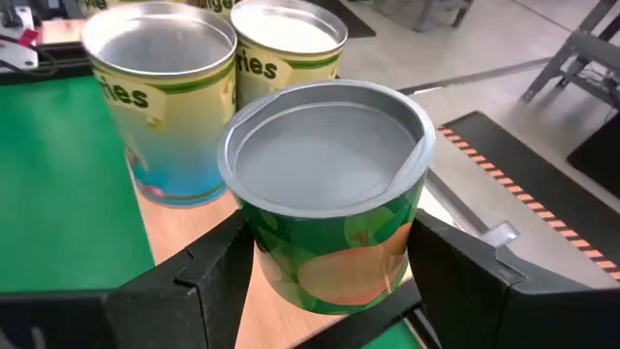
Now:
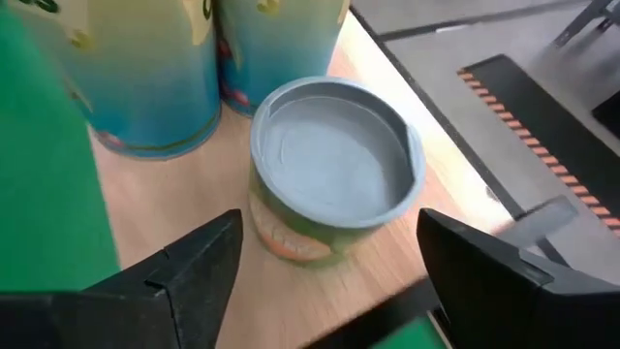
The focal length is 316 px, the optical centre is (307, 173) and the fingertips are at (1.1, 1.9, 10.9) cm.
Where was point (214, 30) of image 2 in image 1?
[235, 111]
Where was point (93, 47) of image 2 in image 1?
[163, 127]
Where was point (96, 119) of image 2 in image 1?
[149, 176]
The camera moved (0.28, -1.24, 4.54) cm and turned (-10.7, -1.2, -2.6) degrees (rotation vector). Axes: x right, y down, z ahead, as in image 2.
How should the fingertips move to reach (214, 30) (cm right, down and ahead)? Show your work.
Match in image 1: (235, 111)
Lens distortion: small
Corrected for the turn = (235, 111) rotated by (10.7, 1.2, 2.6) degrees = (242, 44)
Parallax in x = 242 − 214 = 28 px
Pixels from centre = 242 − 307 = -65 px
Depth = (focal length × move right − pixels from centre × move ahead) / parallax = (316 × 0.28 − (-65) × 4.54) / 28 = (88.48 − (-295.1)) / 28 = 383.58 / 28 = 13.7 cm
Right of the camera = (x − centre x) × depth / focal length = (214 − 307) × 13.7 / 316 = -4.0 cm
Down from the camera = (y − centre y) × depth / focal length = (30 − 173) × 13.7 / 316 = -6.2 cm
Offset = (right, down, depth) − fingertips = (-4.0, -6.2, 13.7) − (1.1, 1.9, 10.9) = (-5.1, -8.1, 2.8) cm
Would the fingertips close on that exact spot? no
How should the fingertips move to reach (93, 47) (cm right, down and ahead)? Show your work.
Match in image 1: (163, 127)
Lens distortion: small
Corrected for the turn = (163, 127) rotated by (10.7, 1.2, 2.6) degrees = (168, 58)
Parallax in x = 168 − 93 = 75 px
Pixels from centre = 168 − 307 = -139 px
Depth = (focal length × move right − pixels from centre × move ahead) / parallax = (316 × 0.28 − (-139) × 4.54) / 75 = (88.48 − (-631.06)) / 75 = 719.54 / 75 = 9.6 cm
Right of the camera = (x − centre x) × depth / focal length = (93 − 307) × 9.6 / 316 = -6.5 cm
Down from the camera = (y − centre y) × depth / focal length = (47 − 173) × 9.6 / 316 = -3.8 cm
Offset = (right, down, depth) − fingertips = (-6.5, -3.8, 9.6) − (1.1, 1.9, 10.9) = (-7.6, -5.7, -1.3) cm
Would the fingertips close on that exact spot? no
